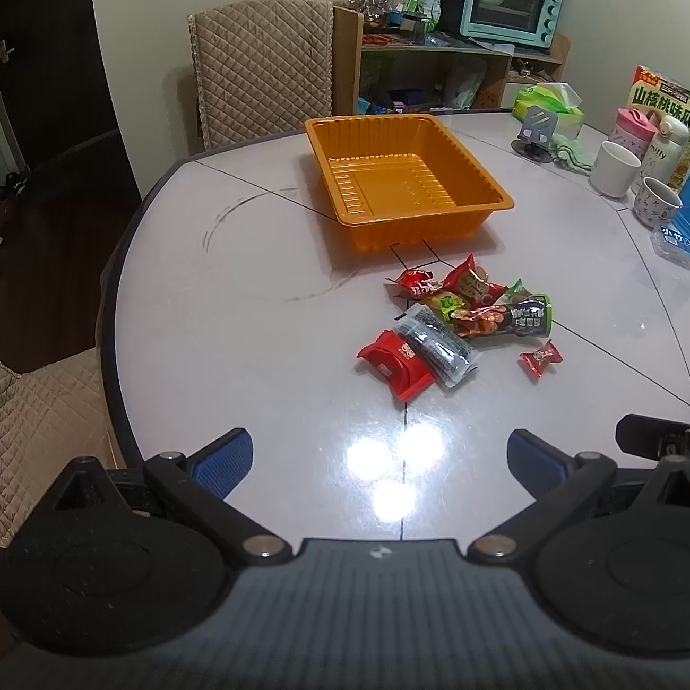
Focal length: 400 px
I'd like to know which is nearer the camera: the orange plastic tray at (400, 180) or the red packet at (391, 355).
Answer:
the red packet
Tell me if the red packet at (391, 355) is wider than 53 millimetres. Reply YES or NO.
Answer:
NO
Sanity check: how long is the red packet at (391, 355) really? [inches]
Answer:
It's about 2.4 inches long.
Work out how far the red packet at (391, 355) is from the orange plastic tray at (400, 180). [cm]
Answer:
Straight line: 32.7 centimetres.
